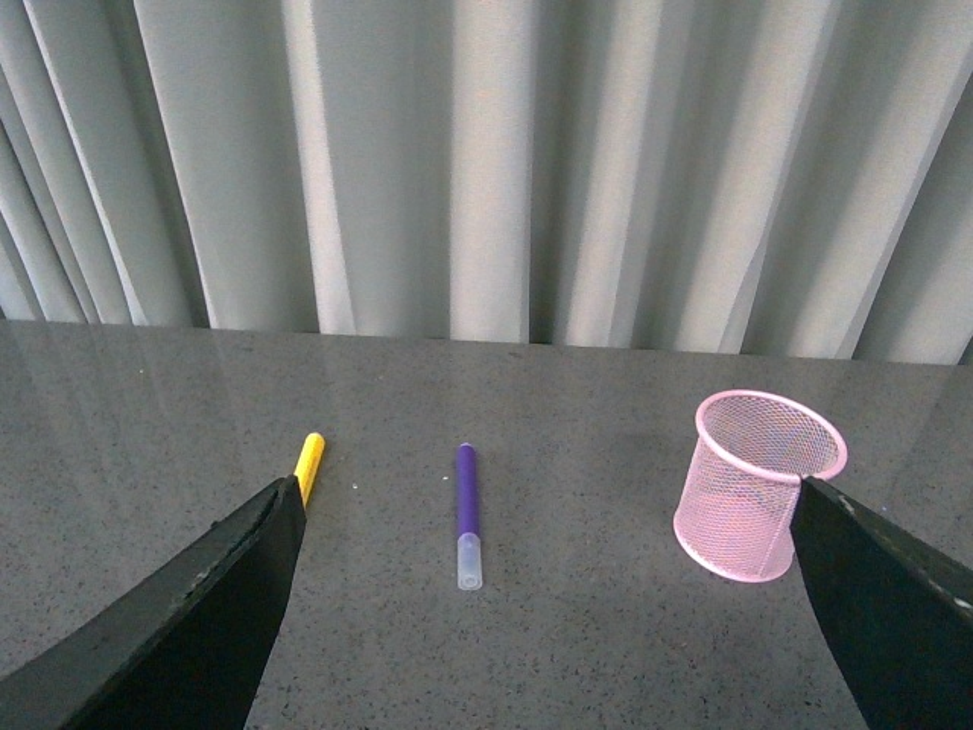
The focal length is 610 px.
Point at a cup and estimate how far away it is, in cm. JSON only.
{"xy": [759, 484], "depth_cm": 35.1}
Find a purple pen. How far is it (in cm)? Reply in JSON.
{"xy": [467, 516], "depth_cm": 43.0}
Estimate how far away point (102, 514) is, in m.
0.430
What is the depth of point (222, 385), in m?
0.581
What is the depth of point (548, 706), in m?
0.322
